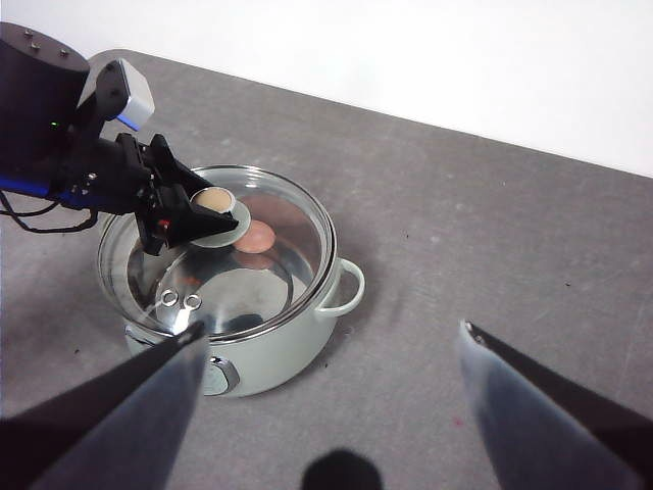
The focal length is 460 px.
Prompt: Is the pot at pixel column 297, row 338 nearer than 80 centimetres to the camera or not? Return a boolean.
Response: True

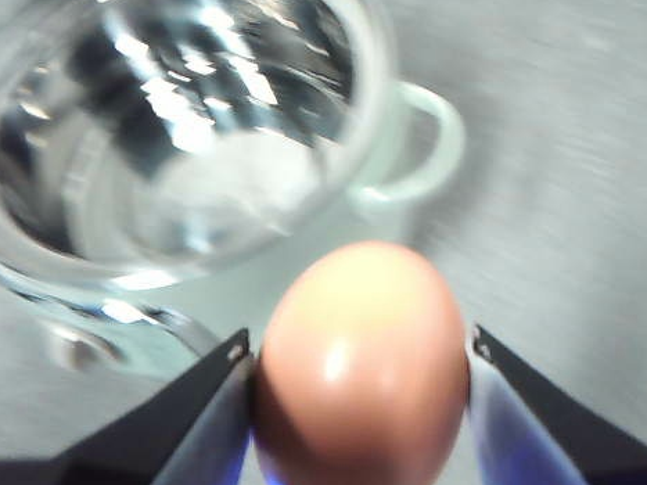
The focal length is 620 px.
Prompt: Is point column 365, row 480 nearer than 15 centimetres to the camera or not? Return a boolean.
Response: True

